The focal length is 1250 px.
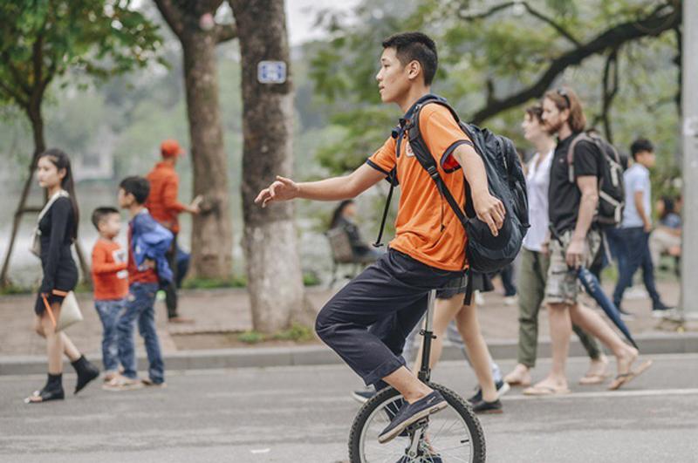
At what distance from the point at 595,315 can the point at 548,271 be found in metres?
0.46

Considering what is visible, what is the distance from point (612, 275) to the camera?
1712 centimetres

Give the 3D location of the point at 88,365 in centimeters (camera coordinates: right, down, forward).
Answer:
(-167, 86, 805)

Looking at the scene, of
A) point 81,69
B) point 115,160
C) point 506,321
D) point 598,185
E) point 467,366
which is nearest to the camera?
point 598,185

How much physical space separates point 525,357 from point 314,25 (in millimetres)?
10593

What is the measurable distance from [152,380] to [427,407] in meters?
3.97

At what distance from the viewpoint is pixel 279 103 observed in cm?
1027

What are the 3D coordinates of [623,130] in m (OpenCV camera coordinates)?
(4.97, -1.83, 22.70)

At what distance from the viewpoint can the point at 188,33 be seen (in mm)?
15305

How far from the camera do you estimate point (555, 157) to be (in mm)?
7809

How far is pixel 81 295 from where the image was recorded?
1401 cm

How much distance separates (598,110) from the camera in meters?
22.1

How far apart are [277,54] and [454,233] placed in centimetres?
560

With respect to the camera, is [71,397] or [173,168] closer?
[71,397]

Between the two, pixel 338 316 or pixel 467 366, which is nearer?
pixel 338 316

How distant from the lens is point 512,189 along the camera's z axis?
5145 millimetres

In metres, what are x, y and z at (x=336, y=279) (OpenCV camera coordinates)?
(-0.15, 0.57, 15.00)

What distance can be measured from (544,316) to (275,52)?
3.66 meters

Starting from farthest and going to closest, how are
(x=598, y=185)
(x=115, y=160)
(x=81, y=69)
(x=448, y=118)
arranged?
1. (x=115, y=160)
2. (x=81, y=69)
3. (x=598, y=185)
4. (x=448, y=118)

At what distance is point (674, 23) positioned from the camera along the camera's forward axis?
15.8m

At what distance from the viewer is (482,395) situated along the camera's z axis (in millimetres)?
7172

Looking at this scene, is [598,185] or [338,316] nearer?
[338,316]

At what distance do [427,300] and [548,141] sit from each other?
2972 mm
